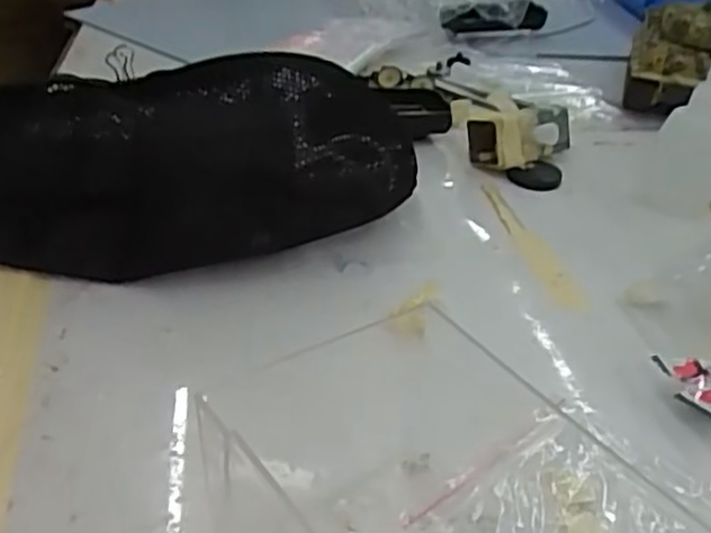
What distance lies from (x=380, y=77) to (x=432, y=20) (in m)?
0.155

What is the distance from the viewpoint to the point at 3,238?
386 millimetres

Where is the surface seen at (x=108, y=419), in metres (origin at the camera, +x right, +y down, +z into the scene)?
(-0.100, 0.062, 0.306)

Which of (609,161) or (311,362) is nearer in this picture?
(311,362)

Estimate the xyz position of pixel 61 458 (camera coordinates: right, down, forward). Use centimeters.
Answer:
(-11.1, 7.2, 28.6)

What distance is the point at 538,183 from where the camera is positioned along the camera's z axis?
50.6 centimetres

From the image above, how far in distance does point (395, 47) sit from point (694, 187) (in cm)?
33.1

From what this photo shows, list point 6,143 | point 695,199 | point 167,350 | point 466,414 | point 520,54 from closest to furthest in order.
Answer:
point 466,414 < point 167,350 < point 6,143 < point 695,199 < point 520,54

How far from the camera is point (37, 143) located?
0.396 metres

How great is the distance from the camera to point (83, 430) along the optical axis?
0.298 meters

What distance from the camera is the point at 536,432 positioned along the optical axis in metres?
0.304

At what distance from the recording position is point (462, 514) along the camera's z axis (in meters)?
0.275

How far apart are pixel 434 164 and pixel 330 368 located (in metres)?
0.223

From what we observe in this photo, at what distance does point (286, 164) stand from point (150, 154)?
6.7 cm

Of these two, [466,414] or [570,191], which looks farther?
[570,191]

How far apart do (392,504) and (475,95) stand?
422 mm

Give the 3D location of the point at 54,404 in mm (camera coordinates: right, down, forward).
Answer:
(-123, 57, 311)

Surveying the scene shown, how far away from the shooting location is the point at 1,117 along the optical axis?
40.0cm

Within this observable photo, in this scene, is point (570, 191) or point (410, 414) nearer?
point (410, 414)

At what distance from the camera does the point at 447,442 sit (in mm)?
302

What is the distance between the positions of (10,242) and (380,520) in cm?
24.2

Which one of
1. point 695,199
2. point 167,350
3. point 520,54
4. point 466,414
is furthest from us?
point 520,54

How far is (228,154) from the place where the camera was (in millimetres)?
358
